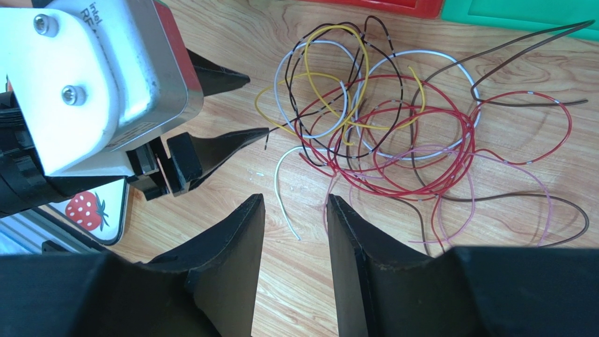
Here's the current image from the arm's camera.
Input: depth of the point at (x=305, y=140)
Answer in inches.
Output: The depth is 11.5 inches.
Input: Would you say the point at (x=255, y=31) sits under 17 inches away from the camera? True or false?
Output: True.
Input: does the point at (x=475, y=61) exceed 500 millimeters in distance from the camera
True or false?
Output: False.
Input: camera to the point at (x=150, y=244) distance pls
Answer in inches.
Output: Its depth is about 16.5 inches.
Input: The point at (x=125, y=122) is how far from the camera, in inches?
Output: Roughly 3.2 inches.
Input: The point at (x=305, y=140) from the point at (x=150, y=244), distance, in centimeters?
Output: Close to 28.0 centimeters.
